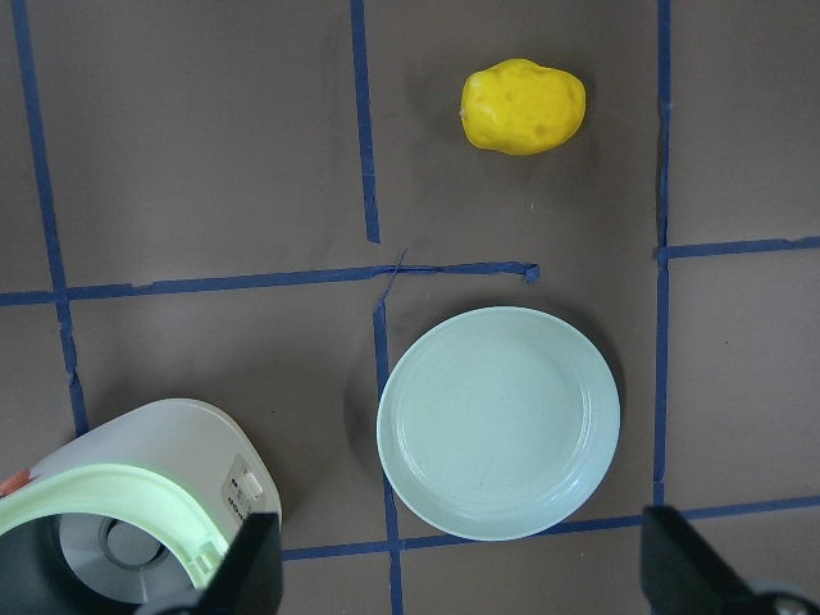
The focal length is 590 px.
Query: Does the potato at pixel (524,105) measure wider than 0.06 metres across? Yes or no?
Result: yes
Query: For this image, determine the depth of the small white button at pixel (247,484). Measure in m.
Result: 0.409
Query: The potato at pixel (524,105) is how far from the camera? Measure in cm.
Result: 41.1
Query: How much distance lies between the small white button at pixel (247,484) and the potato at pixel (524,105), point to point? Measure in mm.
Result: 325
